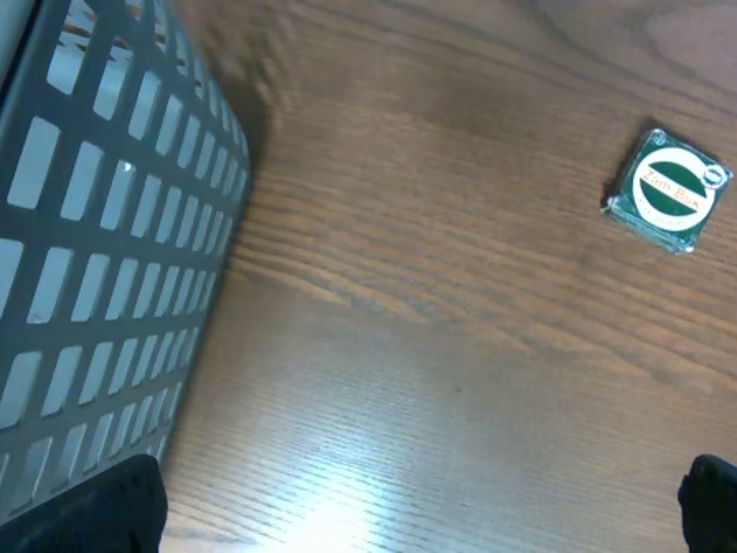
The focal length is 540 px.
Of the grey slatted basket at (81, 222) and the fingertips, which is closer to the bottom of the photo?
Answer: the fingertips
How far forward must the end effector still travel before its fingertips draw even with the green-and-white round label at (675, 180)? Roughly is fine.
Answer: 286 millimeters
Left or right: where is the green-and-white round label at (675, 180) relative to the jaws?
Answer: right
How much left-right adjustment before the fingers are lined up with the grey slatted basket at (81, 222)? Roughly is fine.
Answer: left by 119 millimeters
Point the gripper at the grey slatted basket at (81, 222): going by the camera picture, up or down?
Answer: up
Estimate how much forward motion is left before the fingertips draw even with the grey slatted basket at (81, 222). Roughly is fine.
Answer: 109 millimeters
